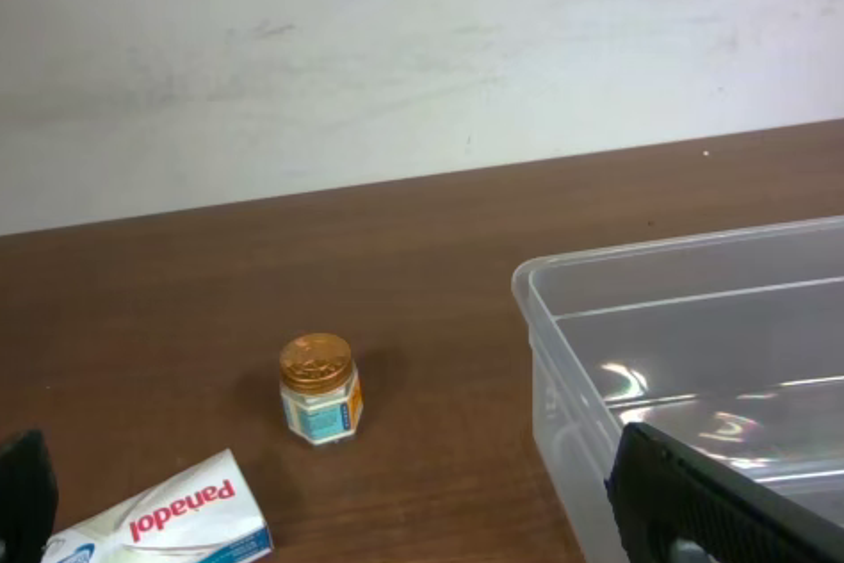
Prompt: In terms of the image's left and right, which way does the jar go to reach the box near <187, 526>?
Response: left

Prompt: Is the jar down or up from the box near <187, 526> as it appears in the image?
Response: up

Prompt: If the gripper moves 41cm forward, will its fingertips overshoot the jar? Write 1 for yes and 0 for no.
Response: 1

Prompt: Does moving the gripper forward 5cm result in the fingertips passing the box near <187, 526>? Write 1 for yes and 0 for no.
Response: 0

